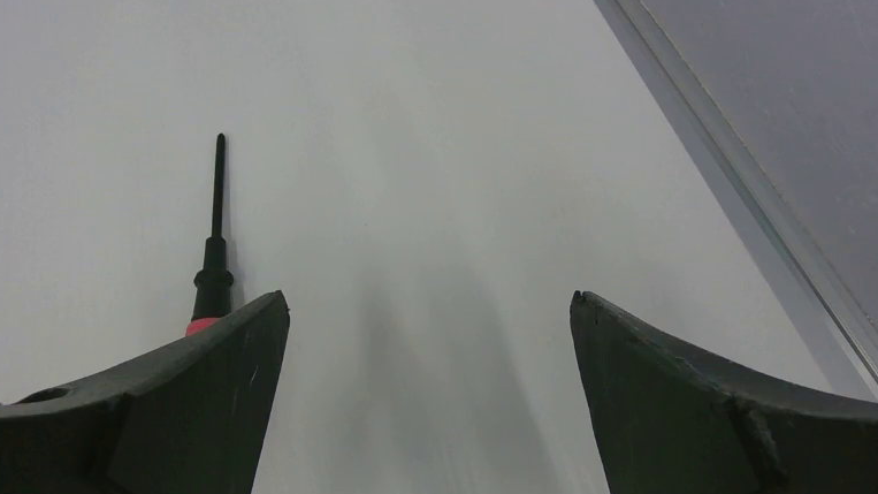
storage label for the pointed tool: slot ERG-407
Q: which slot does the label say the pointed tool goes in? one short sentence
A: it goes in slot ERG-407.
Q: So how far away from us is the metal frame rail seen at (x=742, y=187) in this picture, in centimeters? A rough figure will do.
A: It's roughly 29 cm from the lens.
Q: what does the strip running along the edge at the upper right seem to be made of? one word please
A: metal
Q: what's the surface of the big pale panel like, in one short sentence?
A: it's smooth and plain with some soft, blurry reflections.
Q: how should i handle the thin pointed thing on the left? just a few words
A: gently, keeping clear of the tip
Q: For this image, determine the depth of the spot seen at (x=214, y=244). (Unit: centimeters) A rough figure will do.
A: 22 cm.
